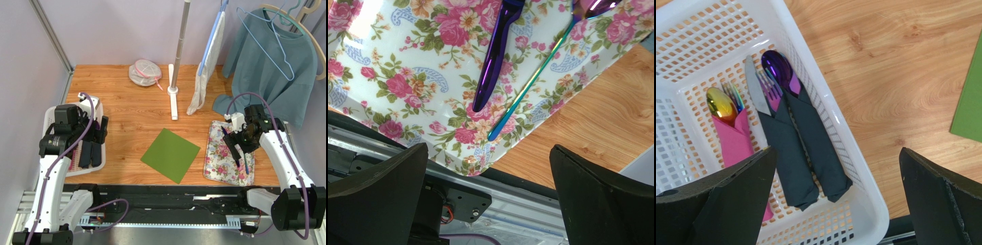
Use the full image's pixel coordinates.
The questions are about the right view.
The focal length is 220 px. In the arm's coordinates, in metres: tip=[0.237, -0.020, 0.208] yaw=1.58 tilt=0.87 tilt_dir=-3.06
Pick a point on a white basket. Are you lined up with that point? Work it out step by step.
White basket: pixel (843, 132)
Where the gripper would land if lowered straight down: (844, 141)
Gap right in the image ≈ -0.002 m
Gap up in the image ≈ 0.009 m
Image right, in the arm's axes = (cos(yaw), sin(yaw)) = (cos(1.58), sin(1.58)) = (-0.009, 1.000)
Image up, in the arm's axes = (-sin(yaw), cos(yaw)) = (-1.000, -0.009)
Move = gap right × image right + gap up × image up = -0.002 × (-0.009, 1.000) + 0.009 × (-1.000, -0.009) = (-0.009, -0.002) m
New position = tip + move = (0.237, -0.020) + (-0.009, -0.002) = (0.228, -0.022) m
Length of the move = √((-0.009)² + (-0.002)²) = 0.009 m
Lined up (within 0.02 m)? 0.009 < 0.02, so yes
